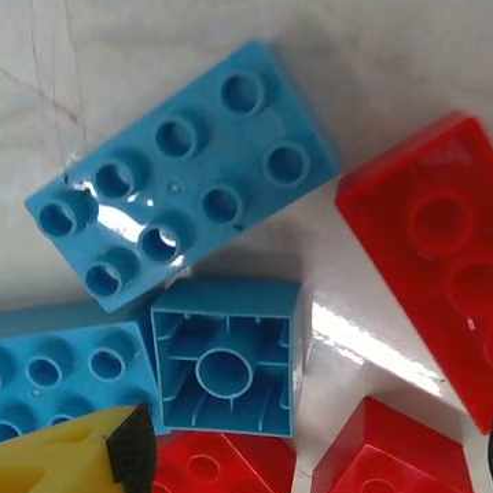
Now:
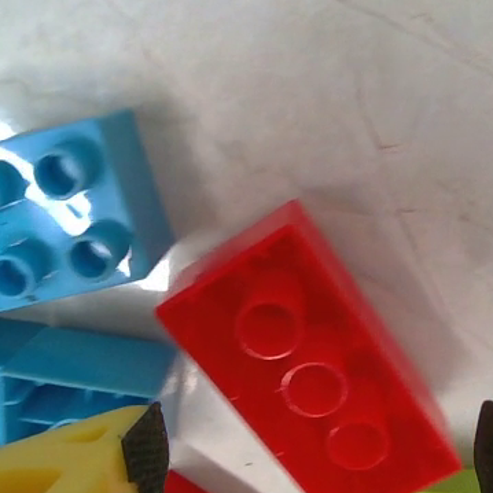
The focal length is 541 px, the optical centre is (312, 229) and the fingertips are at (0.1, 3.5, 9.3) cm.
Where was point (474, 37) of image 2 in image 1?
out of view
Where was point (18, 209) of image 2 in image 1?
[212, 144]
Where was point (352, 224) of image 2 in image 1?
out of view
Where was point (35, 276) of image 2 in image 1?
[241, 197]
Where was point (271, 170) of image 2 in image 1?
[432, 77]
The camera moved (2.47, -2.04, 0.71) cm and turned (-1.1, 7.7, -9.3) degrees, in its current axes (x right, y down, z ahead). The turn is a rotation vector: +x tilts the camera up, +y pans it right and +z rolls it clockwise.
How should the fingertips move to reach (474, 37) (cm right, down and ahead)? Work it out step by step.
In image 1: out of view, so can't triangulate
Estimated depth ≈ 10.7 cm
Right of the camera = (x − centre x) × depth ÷ focal length = (474 − 312) × 10.7 ÷ 541 = 3.2 cm
Down from the camera = (y − centre y) × depth ÷ focal length = (37 − 229) × 10.7 ÷ 541 = -3.8 cm
From the fingertips = (right, down, depth) − fingertips = (3.2, -3.8, 10.7) − (0.1, 3.5, 9.3) = (3.1, -7.3, 1.4) cm
Is that point where the fingertips would close? no
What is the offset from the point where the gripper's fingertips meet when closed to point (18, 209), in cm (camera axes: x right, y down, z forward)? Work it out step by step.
In image 1: (212, 144)
Lens distortion: small
Corrected for the turn = (212, 144) rotated by (1.1, -7.7, 9.3) degrees = (151, 109)
Shift in x = 151 − 18 = 133 px
Pixels from centre = 151 − 312 = -161 px
Depth = (focal length × move right − pixels from centre × move ahead) ÷ shift = (541 × 2.47 − (-161) × 0.71) ÷ 133 = (1336.27 − (-114.31)) ÷ 133 = 1450.58 ÷ 133 = 10.9 cm
Right of the camera = (x − centre x) × depth ÷ focal length = (18 − 312) × 10.9 ÷ 541 = -5.9 cm
Down from the camera = (y − centre y) × depth ÷ focal length = (209 − 229) × 10.9 ÷ 541 = -0.4 cm
From the fingertips = (right, down, depth) − fingertips = (-5.9, -0.4, 10.9) − (0.1, 3.5, 9.3) = (-6.0, -3.9, 1.6) cm
Is that point where the fingertips would close? no
